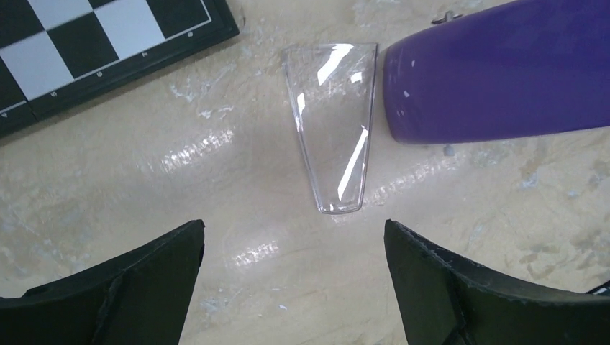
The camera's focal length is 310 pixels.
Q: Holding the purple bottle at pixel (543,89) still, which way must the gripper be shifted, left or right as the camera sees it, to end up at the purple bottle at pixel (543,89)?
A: right
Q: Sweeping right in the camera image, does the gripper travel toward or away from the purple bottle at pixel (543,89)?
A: toward
